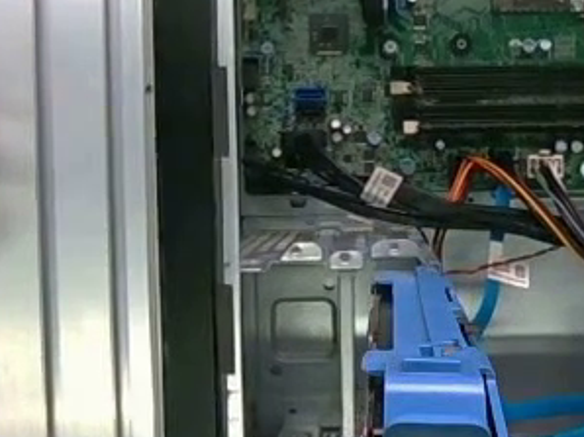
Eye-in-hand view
**Point <340, 412> — depth? Reply in plain English.**
Close to 17.7 in.

**Point <573, 149> — depth? Reply in plain English.**
Close to 15.9 in.

**Point <516, 334> — depth? Reply in plain English.**
Close to 17.3 in.

